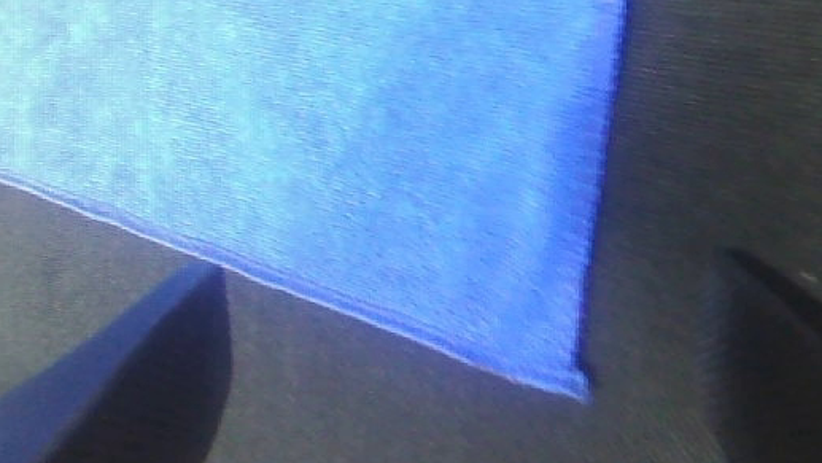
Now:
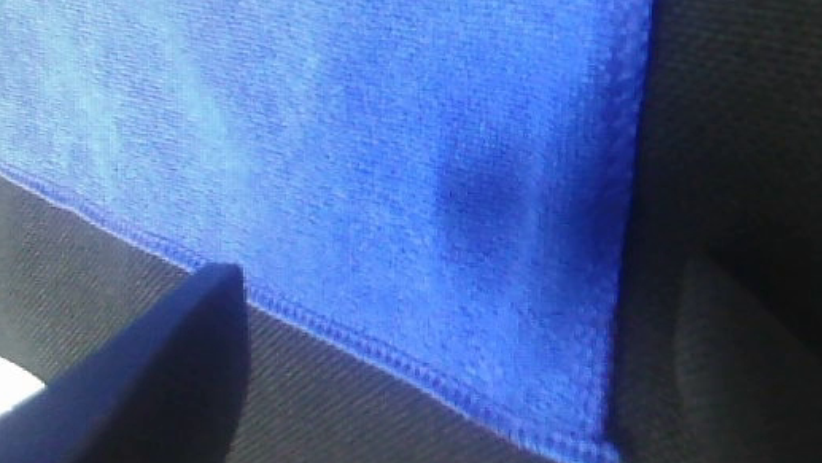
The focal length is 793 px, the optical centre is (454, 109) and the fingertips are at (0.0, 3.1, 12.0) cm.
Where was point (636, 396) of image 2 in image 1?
[600, 336]
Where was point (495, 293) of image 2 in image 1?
[495, 264]
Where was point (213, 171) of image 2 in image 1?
[257, 181]
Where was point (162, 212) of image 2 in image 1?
[204, 218]
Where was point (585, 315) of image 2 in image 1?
[565, 275]
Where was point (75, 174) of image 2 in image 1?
[116, 190]
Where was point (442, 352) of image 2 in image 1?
[449, 316]
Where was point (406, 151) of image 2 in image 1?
[430, 158]
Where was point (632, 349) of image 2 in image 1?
[597, 300]
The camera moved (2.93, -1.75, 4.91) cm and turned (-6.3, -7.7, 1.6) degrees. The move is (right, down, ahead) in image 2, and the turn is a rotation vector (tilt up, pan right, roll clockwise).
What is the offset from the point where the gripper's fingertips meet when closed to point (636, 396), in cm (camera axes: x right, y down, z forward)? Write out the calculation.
Match in image 1: (600, 336)
Lens distortion: small
Corrected for the turn = (600, 336) rotated by (6.3, 7.7, -1.6) degrees = (714, 245)
Disparity in y = 245 − 396 = -151 px
Pixels from centre = 245 − 109 = 136 px
Depth = (focal length × move down − pixels from centre × move ahead) / disparity = (793 × (-1.75) − 136 × 4.91) / (-151) = (-1387.75 − 667.76) / (-151) = -2055.51 / (-151) = 13.6 cm
Right of the camera = (x − centre x) × depth / focal length = (636 − 454) × 13.6 / 793 = 3.1 cm
Down from the camera = (y − centre y) × depth / focal length = (396 − 109) × 13.6 / 793 = 4.9 cm
Offset = (right, down, depth) − fingertips = (3.1, 4.9, 13.6) − (0.0, 3.1, 12.0) = (3.1, 1.8, 1.6) cm
Is that point where the fingertips would close? no
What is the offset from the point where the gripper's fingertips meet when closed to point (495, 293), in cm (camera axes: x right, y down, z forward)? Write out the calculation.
Match in image 1: (495, 264)
Lens distortion: small
Corrected for the turn = (495, 264) rotated by (6.3, 7.7, -1.6) degrees = (605, 174)
Disparity in y = 174 − 293 = -119 px
Pixels from centre = 174 − 109 = 65 px
Depth = (focal length × move down − pixels from centre × move ahead) / disparity = (793 × (-1.75) − 65 × 4.91) / (-119) = (-1387.75 − 319.15) / (-119) = -1706.9 / (-119) = 14.3 cm
Right of the camera = (x − centre x) × depth / focal length = (495 − 454) × 14.3 / 793 = 0.7 cm
Down from the camera = (y − centre y) × depth / focal length = (293 − 109) × 14.3 / 793 = 3.3 cm
Offset = (right, down, depth) − fingertips = (0.7, 3.3, 14.3) − (0.0, 3.1, 12.0) = (0.7, 0.2, 2.3) cm
Is that point where the fingertips would close? no
